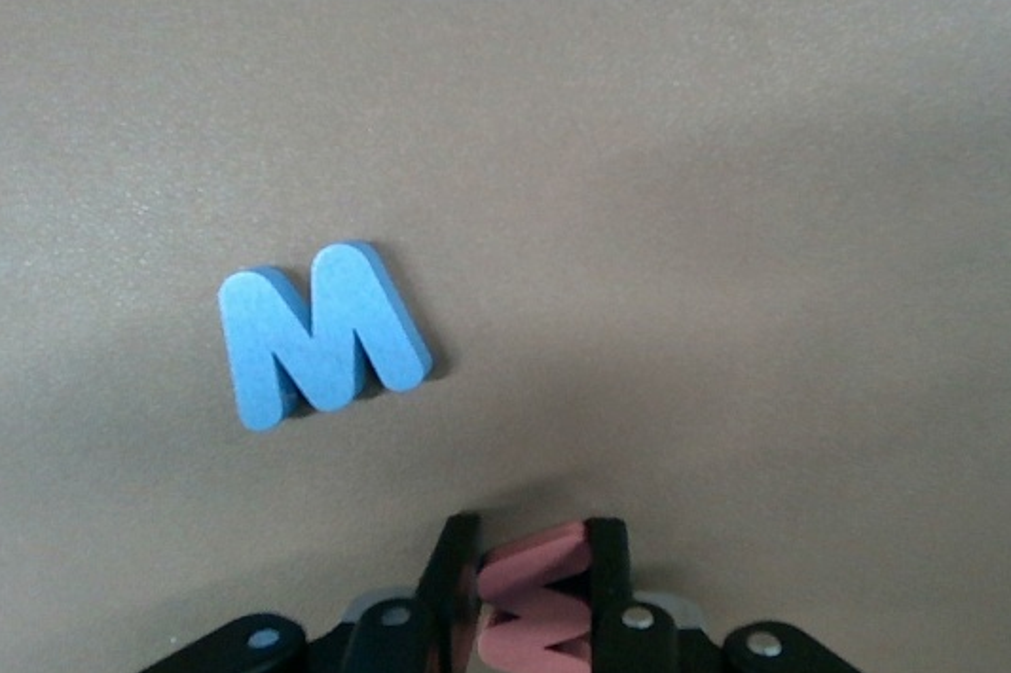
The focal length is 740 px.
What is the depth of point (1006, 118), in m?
0.14
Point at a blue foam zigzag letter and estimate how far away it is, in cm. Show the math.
Position in the image: (291, 355)
Edge pixels: (230, 356), (404, 307)
Apparent size = sqrt((404 - 230)^2 + (356 - 307)^2) = 181 px
True size: about 3.5 cm
Depth = focal length * true size / apparent size = 740 * 3.5 / 181 = 14.3 cm
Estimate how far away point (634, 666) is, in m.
0.10
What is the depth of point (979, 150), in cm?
14.0
